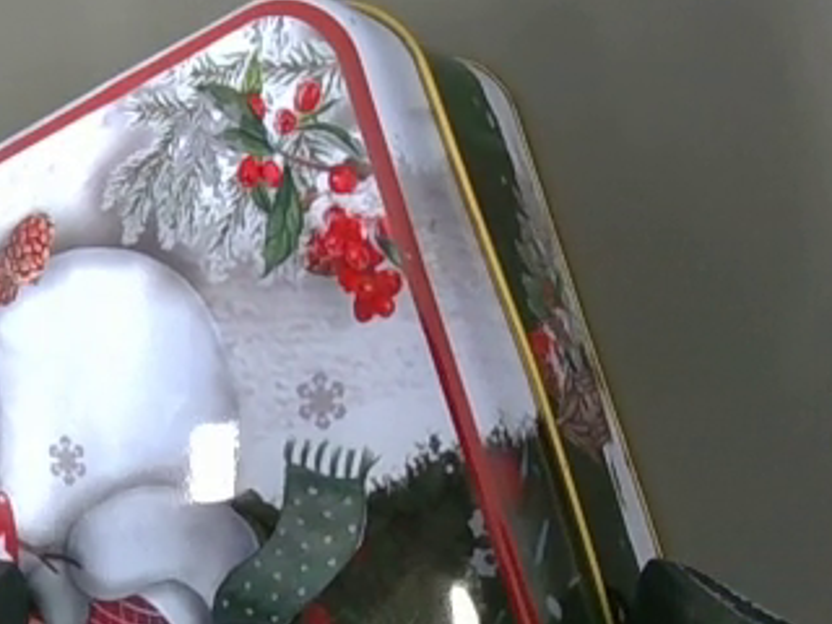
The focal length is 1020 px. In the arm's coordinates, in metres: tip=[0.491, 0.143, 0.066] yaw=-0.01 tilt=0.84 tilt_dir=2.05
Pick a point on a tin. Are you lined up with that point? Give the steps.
Tin: at (227, 357)
Where the gripper would land if lowered vertically: (330, 583)
Offset right in the picture: about -0.002 m
Offset up in the picture: about 0.034 m
Picture right, in the arm's axes = (cos(yaw), sin(yaw)) = (cos(-0.01), sin(-0.01)) = (1.000, -0.010)
Picture up, in the arm's axes = (-sin(yaw), cos(yaw)) = (0.010, 1.000)
Move = offset right * picture right + offset up * picture up = -0.002 * (1.000, -0.010) + 0.034 * (0.010, 1.000) = (-0.002, 0.034) m
Target = tip + move = (0.491, 0.143) + (-0.002, 0.034) = (0.489, 0.177) m
Length of the move = sqrt((-0.002)^2 + 0.034^2) = 0.034 m
Lined up (within 0.02 m)? 0.034 >= 0.02, so no
